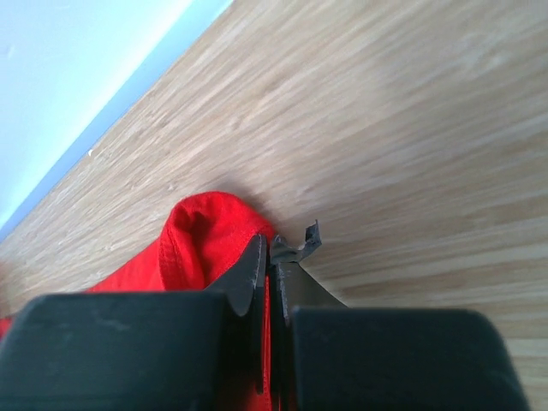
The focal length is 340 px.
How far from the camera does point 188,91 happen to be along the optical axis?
19.2cm

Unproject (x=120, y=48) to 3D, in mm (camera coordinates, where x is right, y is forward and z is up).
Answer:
(-102, 220, 104)

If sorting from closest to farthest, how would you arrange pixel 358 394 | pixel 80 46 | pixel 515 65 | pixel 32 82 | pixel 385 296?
pixel 358 394
pixel 515 65
pixel 385 296
pixel 80 46
pixel 32 82

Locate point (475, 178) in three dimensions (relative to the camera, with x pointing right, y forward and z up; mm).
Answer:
(63, 104, 8)

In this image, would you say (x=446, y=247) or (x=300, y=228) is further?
(x=300, y=228)

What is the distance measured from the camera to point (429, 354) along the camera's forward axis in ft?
0.10

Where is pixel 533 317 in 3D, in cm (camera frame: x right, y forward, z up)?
(7.6, 9.7, -3.3)

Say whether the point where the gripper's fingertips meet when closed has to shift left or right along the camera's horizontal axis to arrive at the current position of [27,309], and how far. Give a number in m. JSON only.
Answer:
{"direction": "left", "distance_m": 0.023}

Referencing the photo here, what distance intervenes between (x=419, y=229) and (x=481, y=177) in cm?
2.6

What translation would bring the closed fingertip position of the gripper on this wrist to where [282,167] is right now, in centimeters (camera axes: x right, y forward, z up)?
(0.6, 0.3, 3.5)

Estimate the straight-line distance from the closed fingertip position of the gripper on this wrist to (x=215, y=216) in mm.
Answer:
39

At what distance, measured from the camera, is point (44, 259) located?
1.280 ft

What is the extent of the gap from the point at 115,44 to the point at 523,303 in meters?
0.25

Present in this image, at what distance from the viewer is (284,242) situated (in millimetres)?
140

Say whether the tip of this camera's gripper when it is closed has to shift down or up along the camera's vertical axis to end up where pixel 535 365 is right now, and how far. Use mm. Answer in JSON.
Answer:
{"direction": "down", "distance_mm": 29}

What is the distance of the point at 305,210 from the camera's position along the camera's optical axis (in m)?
0.15

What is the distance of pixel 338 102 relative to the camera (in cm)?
13.2

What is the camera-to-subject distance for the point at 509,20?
0.314 ft

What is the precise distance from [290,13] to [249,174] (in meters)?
0.07

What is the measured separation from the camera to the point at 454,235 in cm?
10.9

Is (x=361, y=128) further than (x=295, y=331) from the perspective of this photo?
Yes

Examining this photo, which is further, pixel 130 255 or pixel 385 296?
pixel 130 255

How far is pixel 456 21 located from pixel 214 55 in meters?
0.12

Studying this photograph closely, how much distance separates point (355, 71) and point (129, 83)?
0.19m

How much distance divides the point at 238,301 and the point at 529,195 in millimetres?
87

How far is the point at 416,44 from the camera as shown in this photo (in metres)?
0.11

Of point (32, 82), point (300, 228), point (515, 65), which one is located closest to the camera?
point (515, 65)
